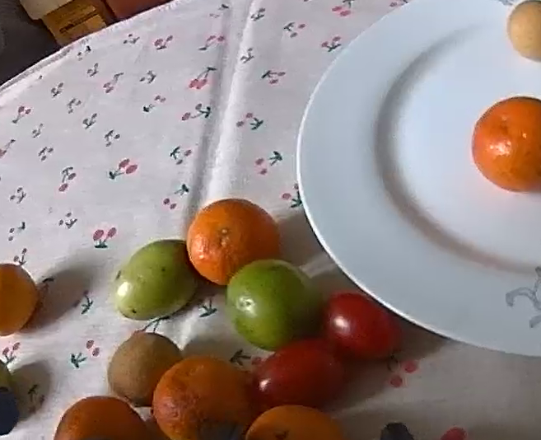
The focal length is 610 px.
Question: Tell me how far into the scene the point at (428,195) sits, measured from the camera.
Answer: 216 millimetres

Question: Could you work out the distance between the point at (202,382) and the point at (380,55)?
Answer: 165 millimetres

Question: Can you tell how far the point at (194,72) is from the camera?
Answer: 339 millimetres

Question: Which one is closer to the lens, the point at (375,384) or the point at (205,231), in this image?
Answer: the point at (375,384)

